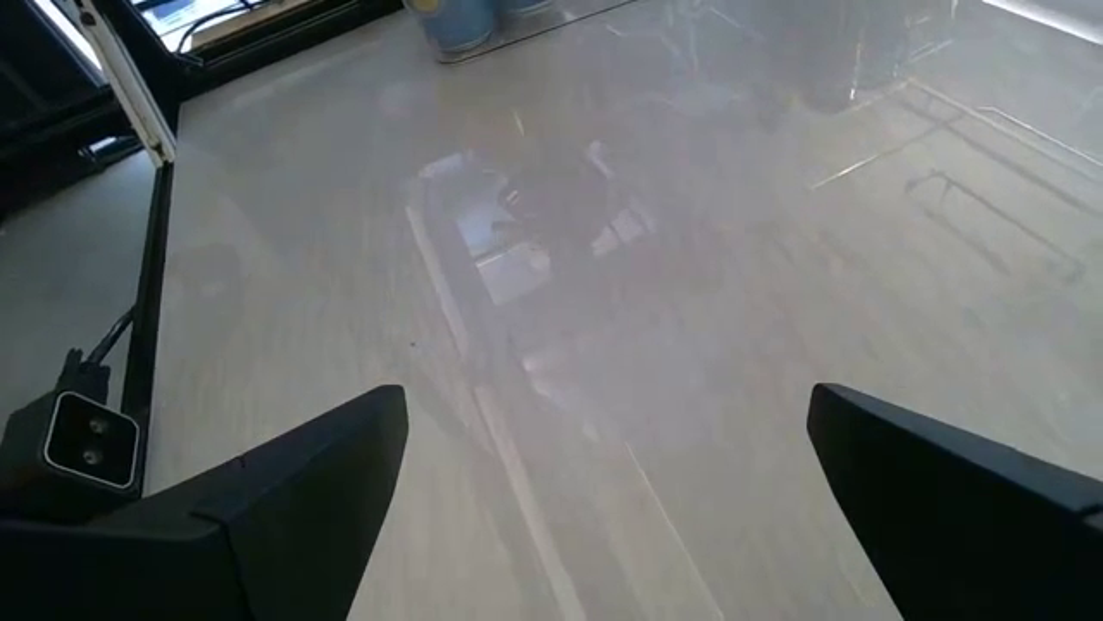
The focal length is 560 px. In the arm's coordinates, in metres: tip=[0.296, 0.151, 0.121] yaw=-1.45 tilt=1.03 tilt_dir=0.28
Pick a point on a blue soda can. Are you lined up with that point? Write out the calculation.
Blue soda can: pixel (469, 26)
Spot straight below the gripper: (677, 568)
Offset right in the image ≈ -0.119 m
Offset up in the image ≈ 0.417 m
Image right, in the arm's axes = (cos(yaw), sin(yaw)) = (cos(-1.45), sin(-1.45)) = (0.121, -0.993)
Image up, in the arm's axes = (-sin(yaw), cos(yaw)) = (0.993, 0.121)
Move = offset right · image right + offset up · image up = -0.119 · (0.121, -0.993) + 0.417 · (0.993, 0.121) = (0.400, 0.169) m
Goal = tip + move = (0.296, 0.151) + (0.400, 0.169) = (0.696, 0.320) m
Distance to move = √(0.400² + 0.169²) = 0.434 m
Lined up (within 0.02 m)? 0.434 ≥ 0.02, so no
